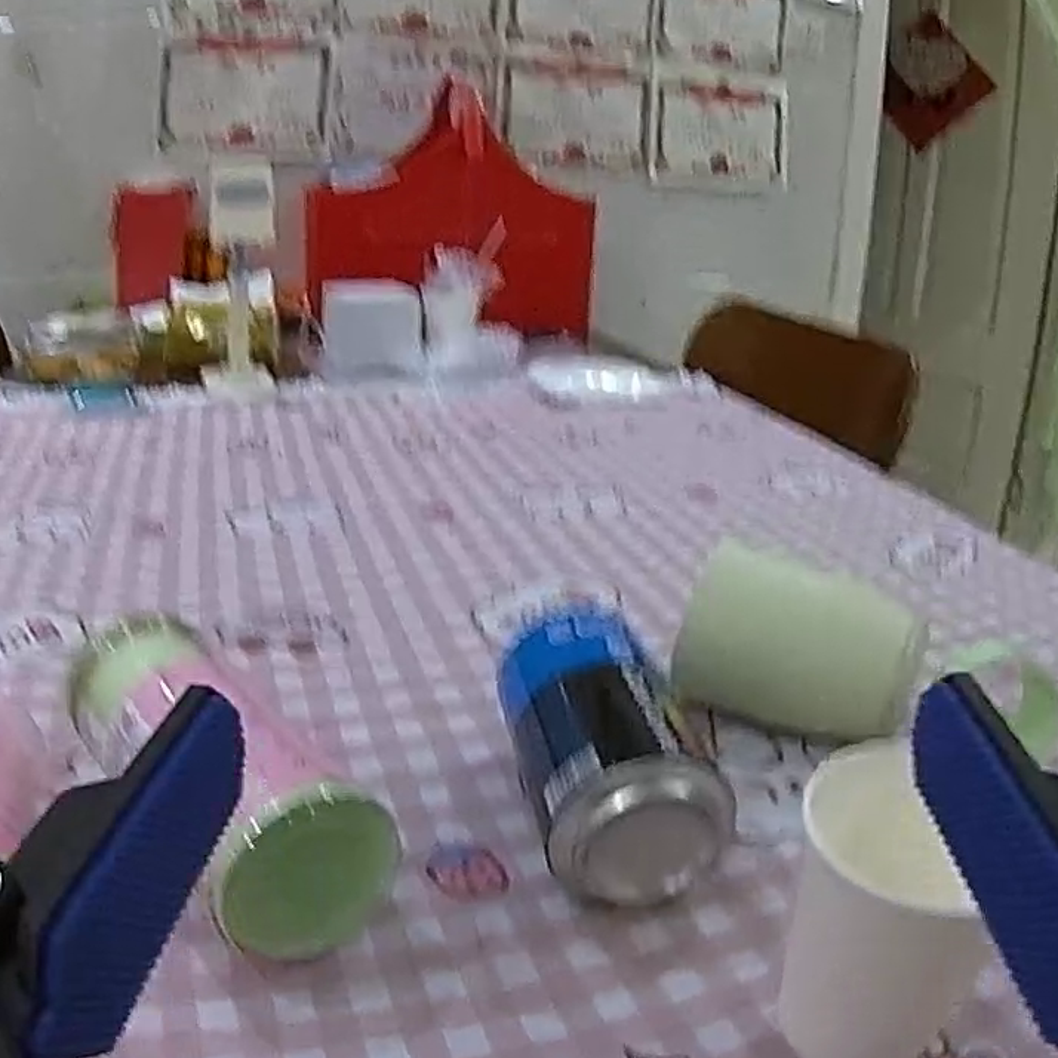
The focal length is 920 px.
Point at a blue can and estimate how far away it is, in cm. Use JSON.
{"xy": [636, 818], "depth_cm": 27.2}
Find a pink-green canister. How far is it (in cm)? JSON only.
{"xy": [307, 858], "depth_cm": 24.1}
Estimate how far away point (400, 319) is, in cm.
104.2
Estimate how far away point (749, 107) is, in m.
1.58
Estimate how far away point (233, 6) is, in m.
1.21
